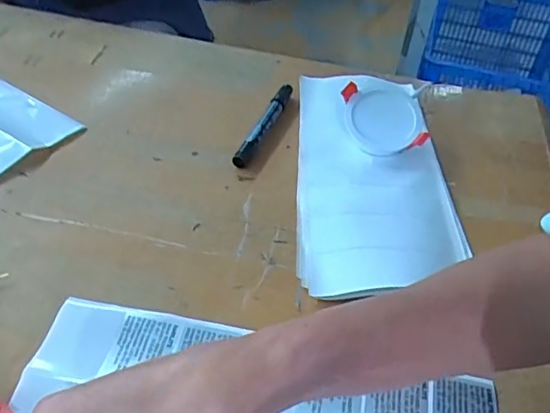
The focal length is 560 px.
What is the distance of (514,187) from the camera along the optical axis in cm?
53.8

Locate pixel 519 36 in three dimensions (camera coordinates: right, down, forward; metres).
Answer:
(0.944, -0.656, 2.167)

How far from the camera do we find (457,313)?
0.28 m

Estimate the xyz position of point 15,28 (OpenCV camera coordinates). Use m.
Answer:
(-0.309, -0.212, 0.669)

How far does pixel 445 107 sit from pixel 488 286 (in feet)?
1.19

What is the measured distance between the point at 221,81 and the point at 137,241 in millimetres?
255

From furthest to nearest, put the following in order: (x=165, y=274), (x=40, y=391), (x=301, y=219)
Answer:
(x=301, y=219), (x=165, y=274), (x=40, y=391)

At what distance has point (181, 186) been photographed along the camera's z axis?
0.50 meters

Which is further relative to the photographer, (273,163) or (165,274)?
(273,163)

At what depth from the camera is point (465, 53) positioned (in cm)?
227.8

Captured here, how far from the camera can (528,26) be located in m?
2.14

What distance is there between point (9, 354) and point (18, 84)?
0.34 m

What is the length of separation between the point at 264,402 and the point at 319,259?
8.72 inches

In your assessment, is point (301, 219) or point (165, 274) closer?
point (165, 274)

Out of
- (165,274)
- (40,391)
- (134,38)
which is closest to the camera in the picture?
(40,391)

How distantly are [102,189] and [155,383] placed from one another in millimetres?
299

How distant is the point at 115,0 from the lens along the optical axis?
130.5 cm

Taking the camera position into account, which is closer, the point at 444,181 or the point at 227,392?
the point at 227,392

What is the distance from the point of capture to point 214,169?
517 millimetres

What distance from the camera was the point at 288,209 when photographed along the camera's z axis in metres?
0.49

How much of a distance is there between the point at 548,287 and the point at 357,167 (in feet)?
0.80

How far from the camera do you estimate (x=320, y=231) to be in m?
0.46

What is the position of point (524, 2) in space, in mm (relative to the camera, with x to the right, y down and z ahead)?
(958, -782, 2152)
